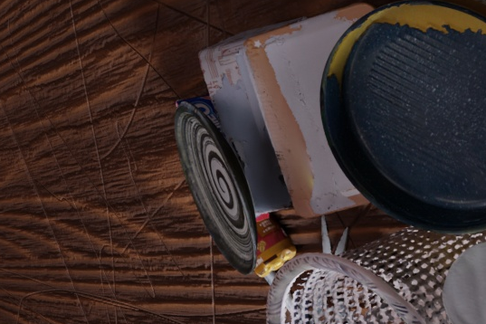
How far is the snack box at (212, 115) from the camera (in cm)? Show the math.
Edge pixels: (200, 96), (279, 209)
Real size ≈ 16.1 cm
Size in pixels = √((279 − 200)² + (209 − 96)²) = 138 px
Focal length ≈ 830 px
Depth = focal length × real size ÷ size in pixels = 830 × 16.1 ÷ 138 = 96.8 cm
